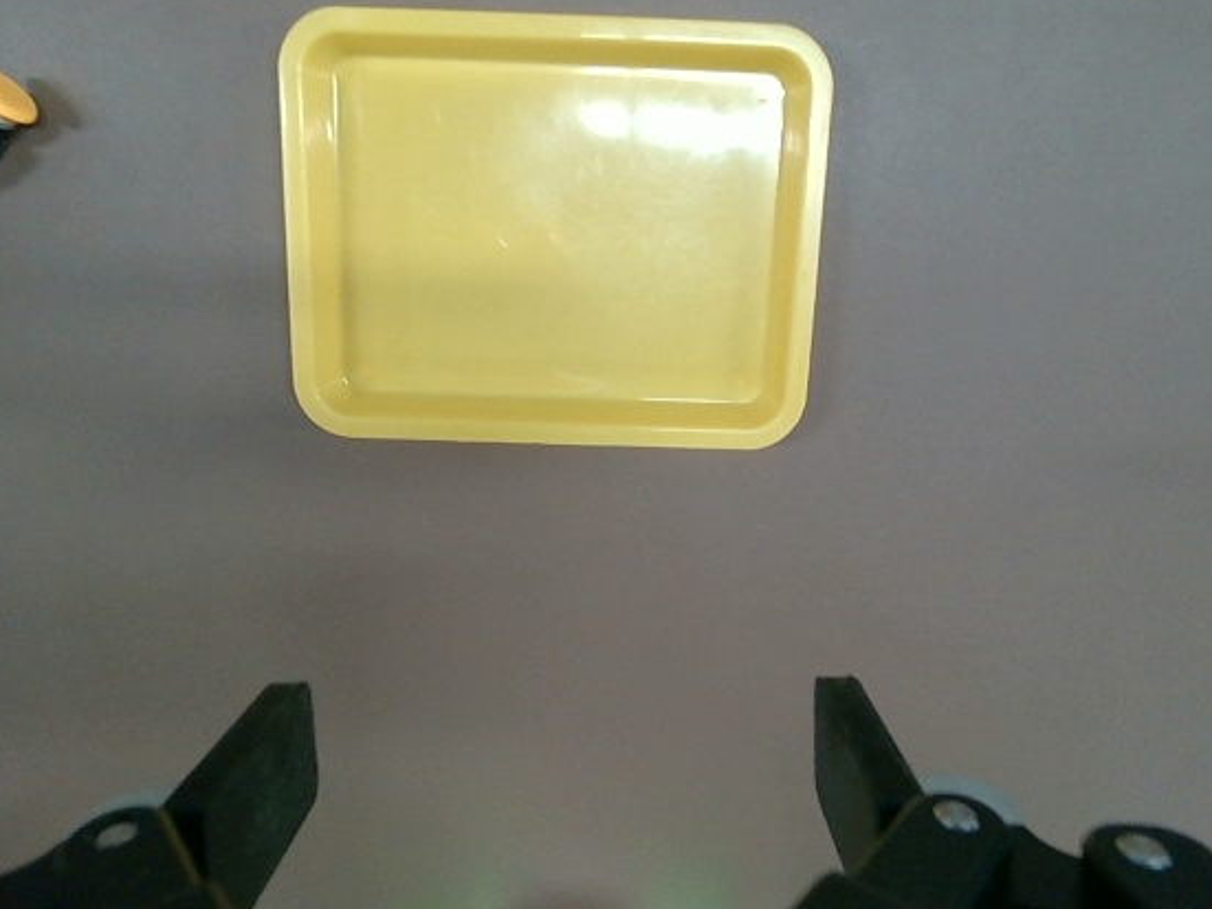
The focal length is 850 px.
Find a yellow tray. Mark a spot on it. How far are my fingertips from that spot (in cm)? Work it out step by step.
Where the fingertips would meet: pixel (565, 694), depth ≈ 16.4 cm
Yellow tray: pixel (551, 227), depth ≈ 55.4 cm
Ahead = object depth − fingertip depth = 55.4 − 16.4 = 39.0 cm
Right of the fingertips ≈ -3.5 cm
Down from the fingertips ≈ -16.1 cm
Straight-line distance = √(ahead² + right² + down²) = √(39.0² + (-3.5)² + (-16.1)²) = 42.3 cm
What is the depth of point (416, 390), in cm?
57.9
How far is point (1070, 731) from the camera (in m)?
0.64
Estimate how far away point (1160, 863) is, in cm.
9.2
